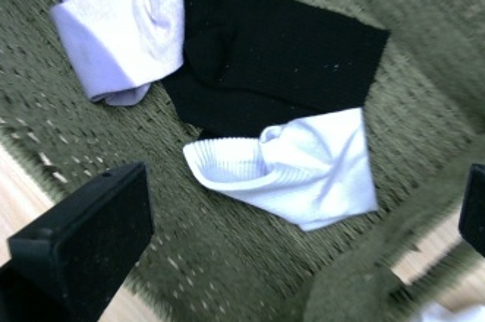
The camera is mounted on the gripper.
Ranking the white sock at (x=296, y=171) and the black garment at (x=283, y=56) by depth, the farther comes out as the black garment.
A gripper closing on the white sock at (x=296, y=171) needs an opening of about 3 inches.
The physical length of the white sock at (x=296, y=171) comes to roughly 4 inches.
